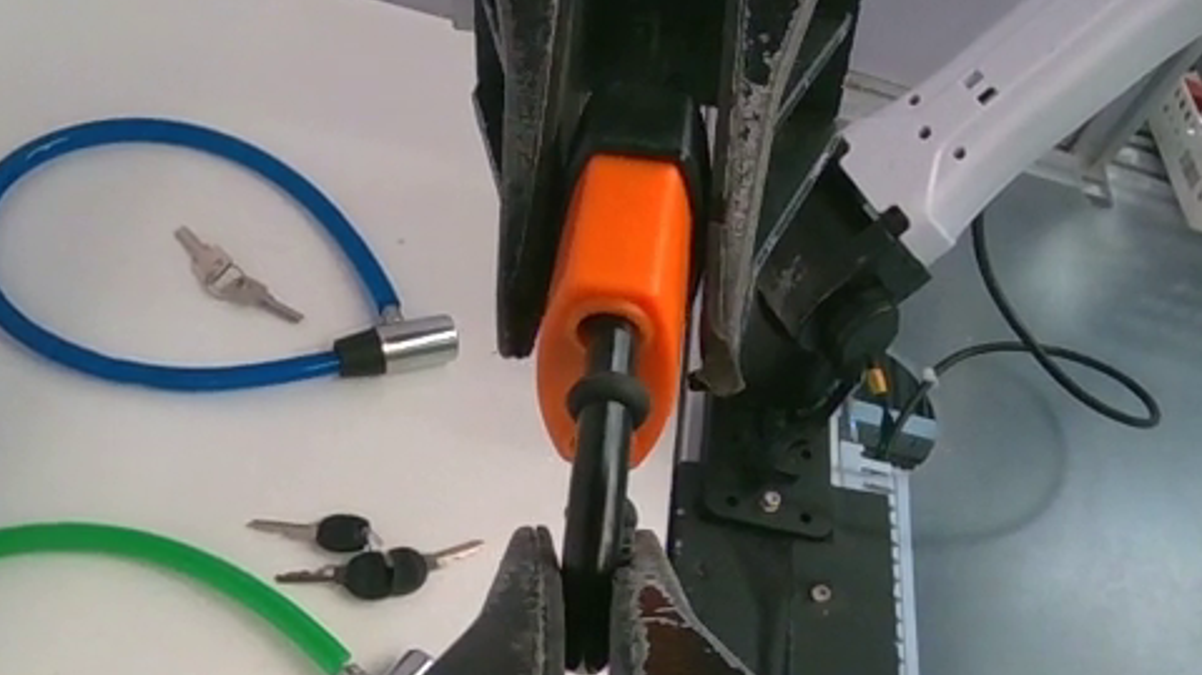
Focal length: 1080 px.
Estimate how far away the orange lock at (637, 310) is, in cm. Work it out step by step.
True span ≈ 1.8 cm
Endpoints: (550, 302), (685, 315)
Span in the image = √((685 - 550)² + (315 - 302)²) = 136 px
Distance = focal length · true span / span in the image = 1080 · 1.8 / 136 = 14.3 cm
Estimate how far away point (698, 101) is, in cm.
16.1
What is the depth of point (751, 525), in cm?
55.4
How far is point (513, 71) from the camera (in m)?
0.16
